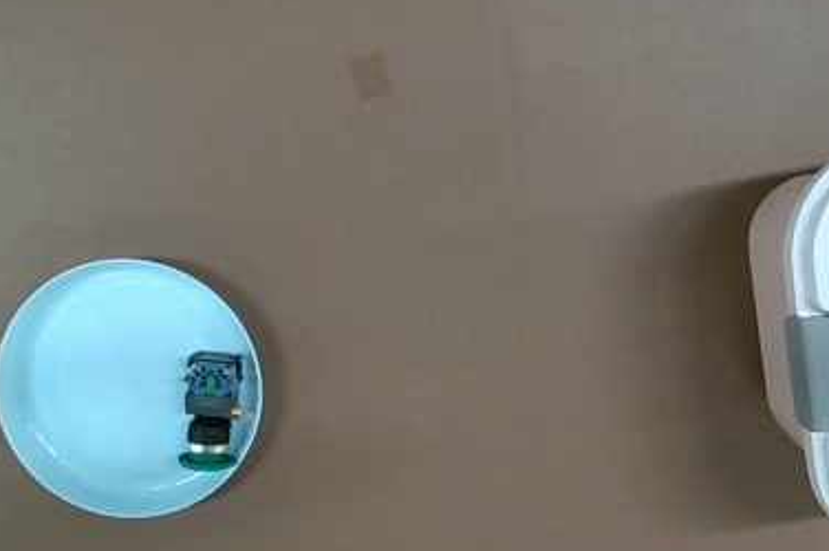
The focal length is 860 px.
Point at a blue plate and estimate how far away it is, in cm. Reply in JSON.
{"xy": [91, 364], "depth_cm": 60.3}
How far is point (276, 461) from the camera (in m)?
0.619
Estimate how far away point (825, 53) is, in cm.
59.3
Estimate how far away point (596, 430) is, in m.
0.622
